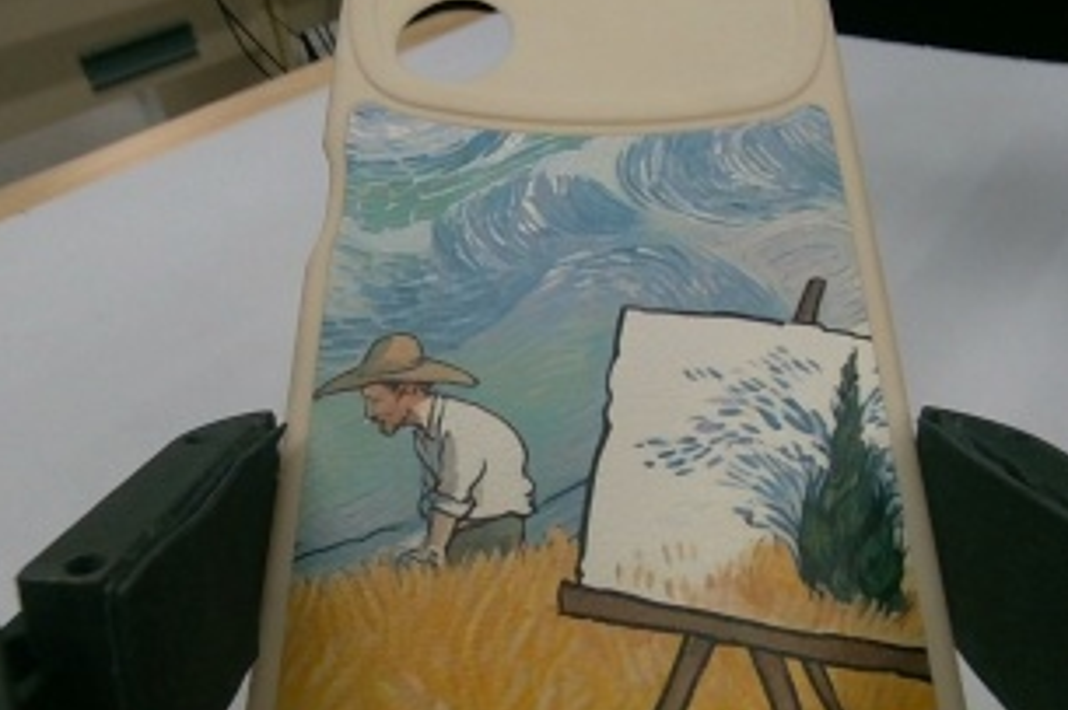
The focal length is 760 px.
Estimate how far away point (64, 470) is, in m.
0.229
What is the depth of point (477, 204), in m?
0.102
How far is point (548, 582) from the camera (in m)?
0.083
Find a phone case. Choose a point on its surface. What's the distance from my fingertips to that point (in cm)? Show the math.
Where the fingertips would meet: pixel (581, 455), depth ≈ 11.4 cm
Phone case: pixel (604, 624), depth ≈ 8.1 cm
Forward = object depth − fingertip depth = 8.1 − 11.4 = -3.3 cm
Right of the fingertips ≈ 0.0 cm
Down from the fingertips ≈ 1.6 cm
Distance = √(forward² + right² + down²) = √((-3.3)² + 0.0² + 1.6²) = 3.7 cm
